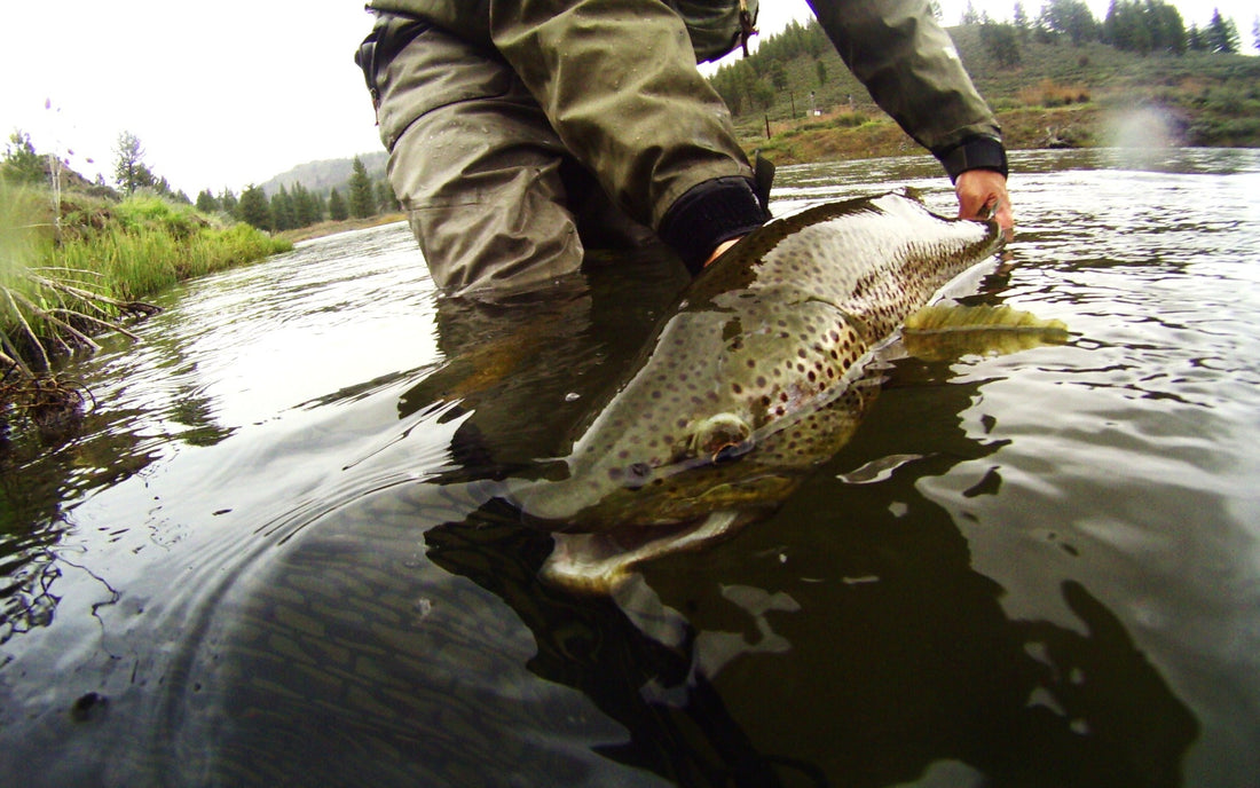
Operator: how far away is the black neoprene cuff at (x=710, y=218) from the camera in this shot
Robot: 708 mm
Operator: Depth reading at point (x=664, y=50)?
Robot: 781 mm
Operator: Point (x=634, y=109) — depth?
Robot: 751 mm
